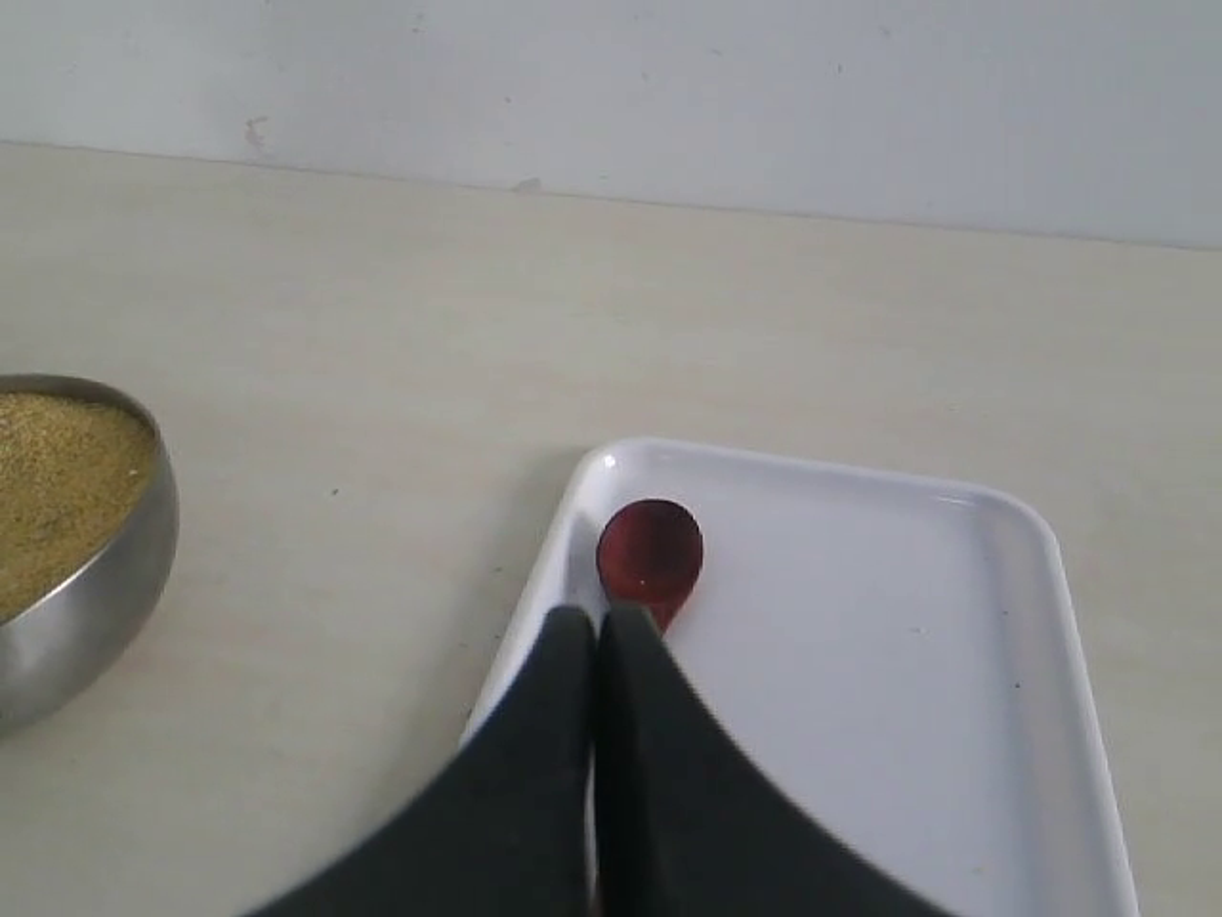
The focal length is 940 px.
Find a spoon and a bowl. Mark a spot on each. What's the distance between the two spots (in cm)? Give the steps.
Spoon: pixel (650, 553), depth ≈ 37.0 cm
Bowl: pixel (96, 593), depth ≈ 28.2 cm
Gap in the image plane ≈ 16.9 cm
Depth gap = 37.0 - 28.2 = 8.8 cm
Straight-line distance = √(gap in the image plane² + depth gap²) = √(16.9² + 8.8²) = 19.1 cm
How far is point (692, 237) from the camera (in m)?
0.629
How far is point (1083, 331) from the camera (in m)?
0.526
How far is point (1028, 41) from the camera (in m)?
0.555
